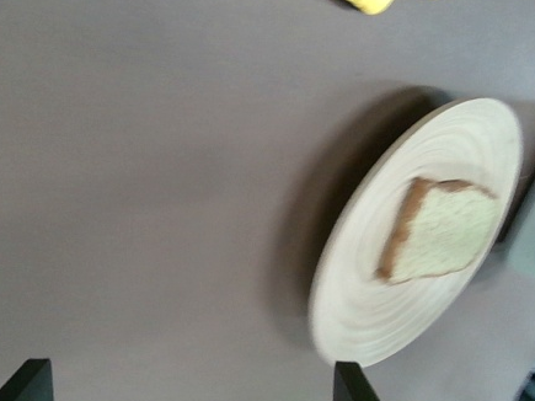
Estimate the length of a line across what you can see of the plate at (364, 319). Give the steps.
True size ≈ 29.2 cm
Edges: (329, 361), (501, 102)
Size in pixels = √((501 − 329)² + (361 − 102)²) = 311 px
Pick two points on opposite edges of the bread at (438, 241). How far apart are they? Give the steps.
True size ≈ 10.9 cm
Edges: (424, 277), (463, 181)
Size in pixels = √((463 − 424)² + (277 − 181)²) = 104 px
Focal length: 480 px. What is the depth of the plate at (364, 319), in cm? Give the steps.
Depth = focal length × true size ÷ size in pixels = 480 × 29.2 ÷ 311 = 45.1 cm
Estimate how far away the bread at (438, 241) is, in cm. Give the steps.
Depth = focal length × true size ÷ size in pixels = 480 × 10.9 ÷ 104 = 50.3 cm
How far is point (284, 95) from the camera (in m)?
0.332
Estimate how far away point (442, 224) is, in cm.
48.5
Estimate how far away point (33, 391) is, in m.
0.135
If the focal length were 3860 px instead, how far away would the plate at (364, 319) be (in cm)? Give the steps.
Depth = focal length × true size ÷ size in pixels = 3860 × 29.2 ÷ 311 = 362.4 cm
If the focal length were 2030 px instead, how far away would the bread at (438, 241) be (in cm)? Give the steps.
Depth = focal length × true size ÷ size in pixels = 2030 × 10.9 ÷ 104 = 212.8 cm
